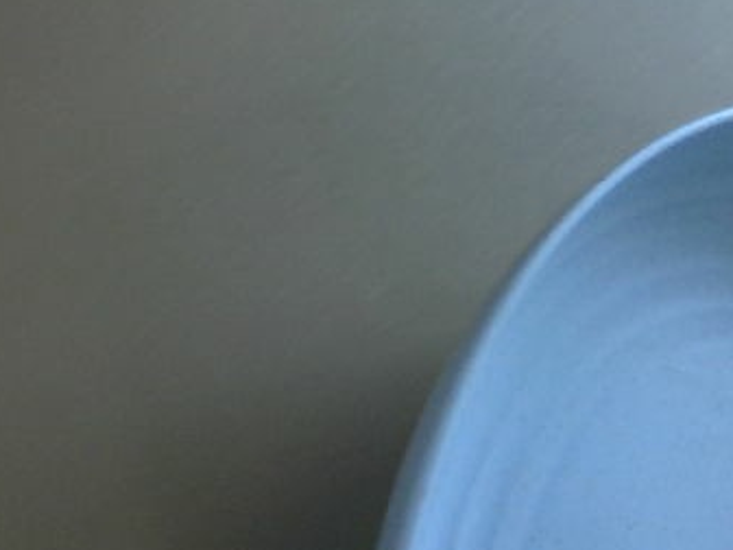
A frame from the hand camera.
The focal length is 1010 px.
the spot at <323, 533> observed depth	204 millimetres
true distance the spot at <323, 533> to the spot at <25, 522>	58 millimetres
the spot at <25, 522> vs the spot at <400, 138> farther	The spot at <400, 138>
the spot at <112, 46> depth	191 millimetres
